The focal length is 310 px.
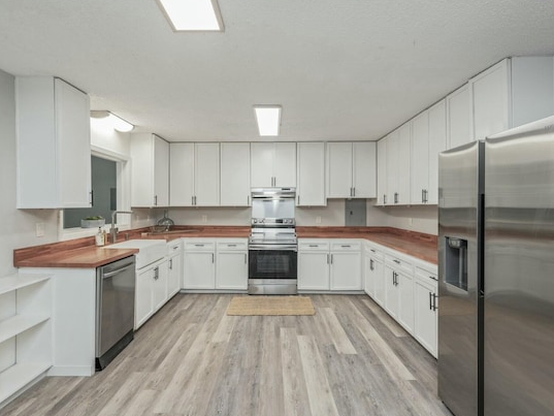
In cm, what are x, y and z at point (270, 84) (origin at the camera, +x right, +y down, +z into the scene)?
(-5, -103, 256)

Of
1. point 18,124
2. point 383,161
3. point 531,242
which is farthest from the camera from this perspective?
point 383,161

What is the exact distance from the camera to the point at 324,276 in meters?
4.60

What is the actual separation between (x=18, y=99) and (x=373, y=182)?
14.5 feet

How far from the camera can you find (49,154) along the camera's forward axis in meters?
2.50

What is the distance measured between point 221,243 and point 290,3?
3.56 metres

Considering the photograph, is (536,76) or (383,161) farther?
(383,161)

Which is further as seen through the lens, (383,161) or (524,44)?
(383,161)

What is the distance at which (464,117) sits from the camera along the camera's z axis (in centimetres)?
257

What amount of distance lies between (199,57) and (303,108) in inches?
55.5

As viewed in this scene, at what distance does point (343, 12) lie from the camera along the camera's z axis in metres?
1.62

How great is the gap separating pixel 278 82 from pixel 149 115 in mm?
1739

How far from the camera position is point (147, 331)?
326 cm

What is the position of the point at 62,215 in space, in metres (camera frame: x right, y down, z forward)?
(-2.12, 0.07, 3.00)

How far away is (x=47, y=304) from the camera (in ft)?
8.01

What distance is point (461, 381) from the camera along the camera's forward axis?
1.89m

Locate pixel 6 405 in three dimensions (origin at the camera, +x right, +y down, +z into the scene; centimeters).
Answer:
(-183, 133, 206)

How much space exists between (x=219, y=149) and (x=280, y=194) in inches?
48.3

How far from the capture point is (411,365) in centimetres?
262

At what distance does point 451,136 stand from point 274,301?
2895 mm

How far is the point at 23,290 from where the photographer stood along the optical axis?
2.44 m

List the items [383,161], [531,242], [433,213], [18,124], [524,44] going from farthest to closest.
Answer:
1. [383,161]
2. [433,213]
3. [18,124]
4. [524,44]
5. [531,242]

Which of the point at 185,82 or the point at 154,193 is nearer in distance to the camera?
the point at 185,82
